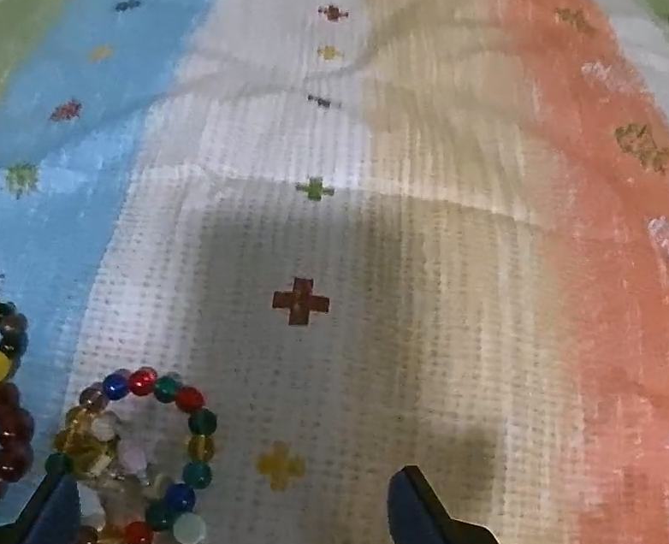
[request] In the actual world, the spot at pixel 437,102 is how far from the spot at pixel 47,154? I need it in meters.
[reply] 0.201 m
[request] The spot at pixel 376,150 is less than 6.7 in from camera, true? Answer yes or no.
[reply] No
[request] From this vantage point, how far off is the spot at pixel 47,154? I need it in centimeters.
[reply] 23.4 cm
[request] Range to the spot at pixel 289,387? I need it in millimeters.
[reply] 177 mm
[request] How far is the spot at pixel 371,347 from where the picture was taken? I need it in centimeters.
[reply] 18.8 cm
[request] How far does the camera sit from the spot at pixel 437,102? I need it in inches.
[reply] 10.4 in
